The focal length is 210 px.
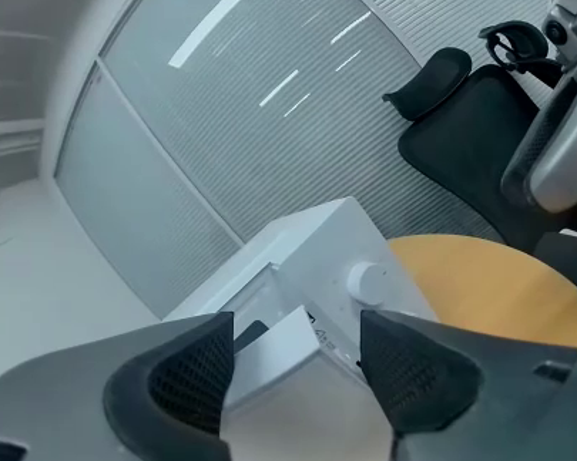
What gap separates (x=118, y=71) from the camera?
0.81 metres

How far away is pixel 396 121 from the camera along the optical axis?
2.233ft

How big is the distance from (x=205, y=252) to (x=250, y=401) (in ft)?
3.62

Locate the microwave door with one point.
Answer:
(304, 450)

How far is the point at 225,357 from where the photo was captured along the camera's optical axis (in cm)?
8.9

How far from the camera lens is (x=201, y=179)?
37.45 inches

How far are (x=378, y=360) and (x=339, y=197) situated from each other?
0.81m

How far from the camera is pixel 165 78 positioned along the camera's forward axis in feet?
2.59

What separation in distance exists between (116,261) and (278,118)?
148.2cm

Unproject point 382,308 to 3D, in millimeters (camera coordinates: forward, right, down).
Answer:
(189, 87, 75)

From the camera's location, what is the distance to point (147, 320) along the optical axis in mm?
1408

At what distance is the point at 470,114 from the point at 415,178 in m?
0.33

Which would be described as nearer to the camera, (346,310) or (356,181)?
(346,310)

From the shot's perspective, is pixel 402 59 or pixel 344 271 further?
pixel 402 59

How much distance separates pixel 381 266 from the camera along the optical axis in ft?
0.57

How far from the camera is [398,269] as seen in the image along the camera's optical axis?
7.91 inches

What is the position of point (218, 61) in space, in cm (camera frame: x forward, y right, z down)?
(72.2, -30.4, -69.6)

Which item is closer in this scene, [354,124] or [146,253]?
[354,124]
